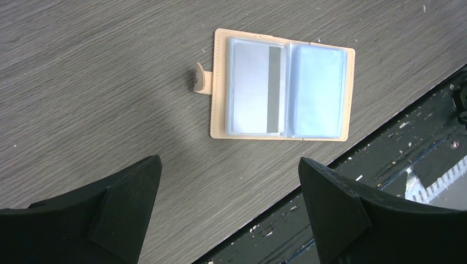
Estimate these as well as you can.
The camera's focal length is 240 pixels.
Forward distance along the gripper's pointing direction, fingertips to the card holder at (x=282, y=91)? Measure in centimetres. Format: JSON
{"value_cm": 10.6}

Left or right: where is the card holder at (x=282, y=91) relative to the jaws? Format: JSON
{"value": "right"}

